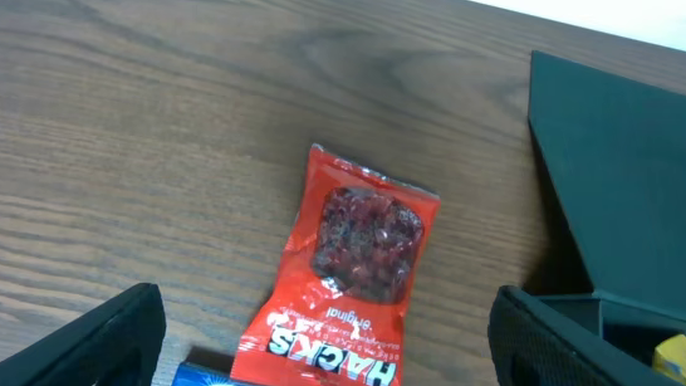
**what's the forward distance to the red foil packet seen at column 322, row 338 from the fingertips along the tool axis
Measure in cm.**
Around 12.1cm forward.

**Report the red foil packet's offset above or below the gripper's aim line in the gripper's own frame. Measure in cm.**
About 15.3cm down.

